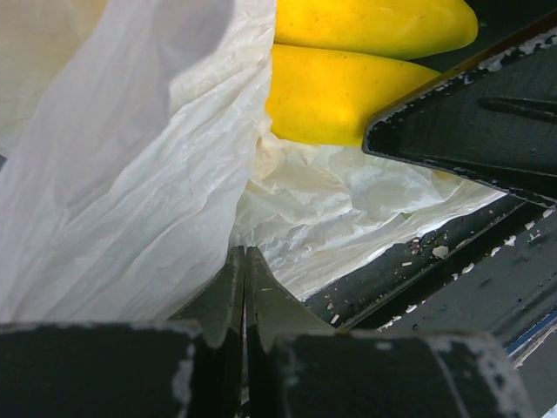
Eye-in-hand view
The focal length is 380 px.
In this image, is the bananas at 346,87 over 200 mm away from the camera?
a: No
b: Yes
Answer: a
Give an estimate of the distance between the spot at pixel 116,76 and the bananas at 346,87.
a: 24 mm
b: 72 mm
c: 14 mm
d: 41 mm
Answer: b
Compute the depth of the spot at pixel 281,299 in camera coordinates.
a: 94 mm
b: 175 mm
c: 50 mm
d: 325 mm
Answer: a
